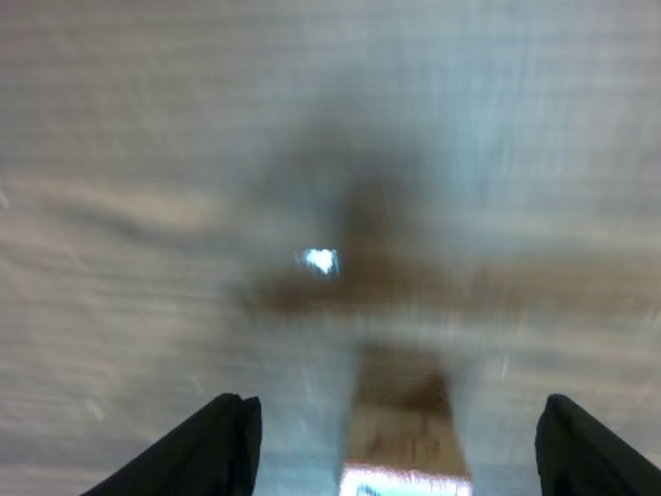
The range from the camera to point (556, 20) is 12 cm.
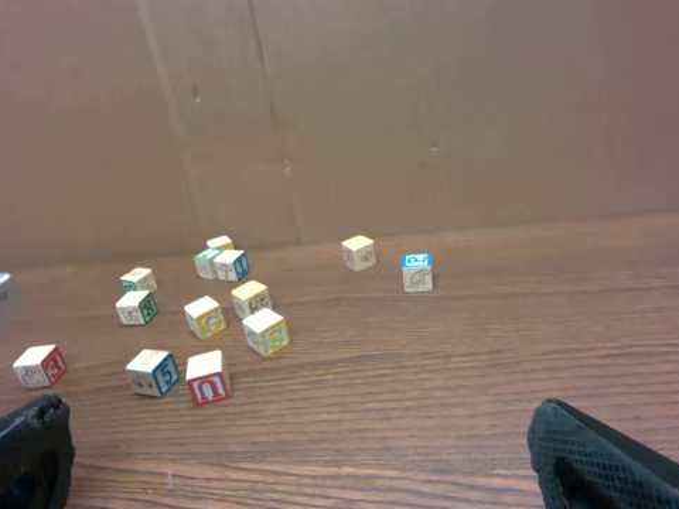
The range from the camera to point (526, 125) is 55 cm.
